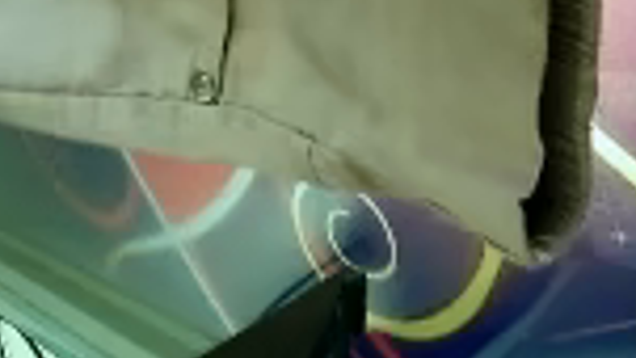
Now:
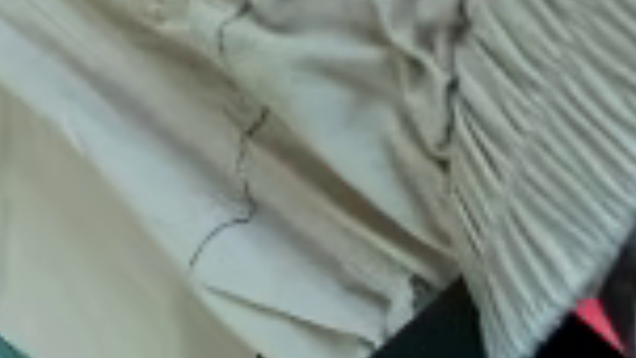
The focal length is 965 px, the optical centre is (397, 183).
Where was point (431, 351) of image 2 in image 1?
on the gripper
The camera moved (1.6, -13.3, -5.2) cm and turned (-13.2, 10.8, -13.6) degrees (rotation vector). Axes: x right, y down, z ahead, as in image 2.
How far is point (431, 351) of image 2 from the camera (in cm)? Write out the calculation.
Match in image 1: it moves with the camera, so can't triangulate
Depth by eye: about 13.0 cm
